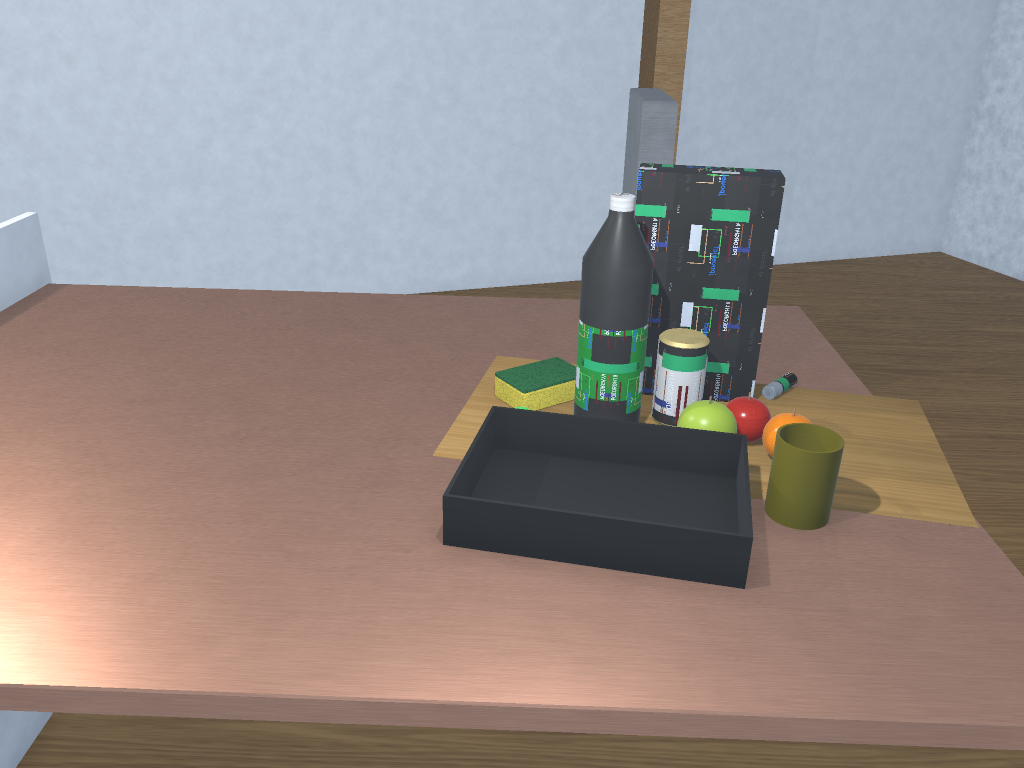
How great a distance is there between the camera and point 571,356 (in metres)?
1.390

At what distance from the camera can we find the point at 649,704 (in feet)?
2.327

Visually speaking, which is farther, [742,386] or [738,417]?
[742,386]

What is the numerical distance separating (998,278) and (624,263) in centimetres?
441.0

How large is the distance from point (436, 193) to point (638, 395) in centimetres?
310.3

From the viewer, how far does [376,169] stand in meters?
3.908

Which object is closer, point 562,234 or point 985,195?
point 562,234

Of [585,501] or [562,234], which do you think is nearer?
[585,501]

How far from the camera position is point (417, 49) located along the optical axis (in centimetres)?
375.9

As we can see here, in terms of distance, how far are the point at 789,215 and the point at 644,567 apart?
4219mm

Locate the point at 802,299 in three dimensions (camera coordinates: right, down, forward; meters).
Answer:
(1.426, -0.415, 4.249)

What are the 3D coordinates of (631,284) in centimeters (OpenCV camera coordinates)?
(14.3, -11.9, 103.7)

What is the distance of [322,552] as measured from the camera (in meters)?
0.891

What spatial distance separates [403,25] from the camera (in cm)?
370.3

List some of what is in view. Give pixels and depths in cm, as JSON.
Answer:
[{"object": "mug", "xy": [803, 475], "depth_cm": 92.2}, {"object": "box", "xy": [710, 264], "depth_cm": 116.8}]

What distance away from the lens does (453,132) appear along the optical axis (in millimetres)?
3951

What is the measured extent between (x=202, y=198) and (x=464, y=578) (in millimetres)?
3296

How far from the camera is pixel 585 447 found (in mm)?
1069
